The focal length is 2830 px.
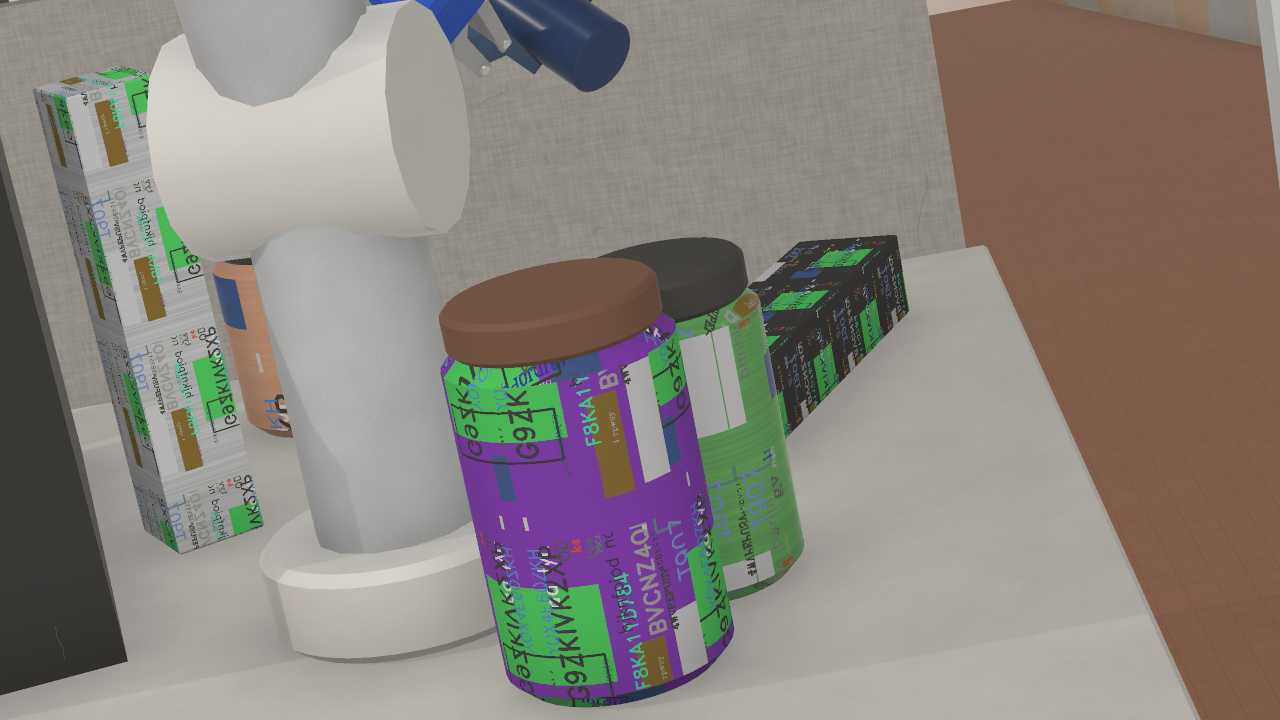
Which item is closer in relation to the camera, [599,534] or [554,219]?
[599,534]

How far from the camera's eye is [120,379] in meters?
1.173

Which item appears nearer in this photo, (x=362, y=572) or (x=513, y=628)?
(x=513, y=628)

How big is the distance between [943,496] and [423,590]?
0.673 ft

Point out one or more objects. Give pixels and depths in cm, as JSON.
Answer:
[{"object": "cylinder", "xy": [568, 38], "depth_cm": 127.8}, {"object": "box", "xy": [148, 315], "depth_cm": 115.0}]

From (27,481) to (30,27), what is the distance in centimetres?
70.6

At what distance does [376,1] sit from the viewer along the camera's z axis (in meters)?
1.216

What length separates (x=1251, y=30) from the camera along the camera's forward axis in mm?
4881

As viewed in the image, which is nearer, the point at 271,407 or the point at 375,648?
the point at 375,648

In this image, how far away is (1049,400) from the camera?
3.788 ft

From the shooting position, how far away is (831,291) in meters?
1.229

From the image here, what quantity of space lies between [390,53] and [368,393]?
0.124 metres

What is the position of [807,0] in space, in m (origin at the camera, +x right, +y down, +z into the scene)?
(0.100, -0.214, 1.682)

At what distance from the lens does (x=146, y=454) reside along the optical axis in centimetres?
117.2

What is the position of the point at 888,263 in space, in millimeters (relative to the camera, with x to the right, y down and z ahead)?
(113, -44, 1289)

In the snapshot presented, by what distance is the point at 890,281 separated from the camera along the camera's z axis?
1290 millimetres

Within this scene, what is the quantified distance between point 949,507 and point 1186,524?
185.0cm

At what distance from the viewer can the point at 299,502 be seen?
1.212 metres
